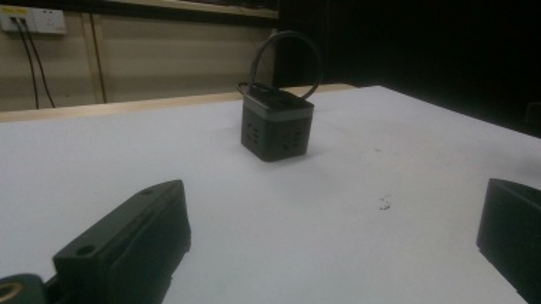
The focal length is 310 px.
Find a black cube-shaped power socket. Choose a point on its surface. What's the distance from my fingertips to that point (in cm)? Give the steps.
Where the fingertips would meet: at (329, 192), depth ≈ 11.4 cm
Black cube-shaped power socket: at (279, 113), depth ≈ 30.1 cm
Ahead = object depth − fingertip depth = 30.1 − 11.4 = 18.7 cm
Right of the fingertips ≈ -3.3 cm
Down from the fingertips ≈ -6.4 cm
Straight-line distance = √(ahead² + right² + down²) = √(18.7² + (-3.3)² + (-6.4)²) = 20.0 cm
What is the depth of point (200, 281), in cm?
18.2
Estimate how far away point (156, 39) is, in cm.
142.1
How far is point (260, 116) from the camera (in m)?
0.307
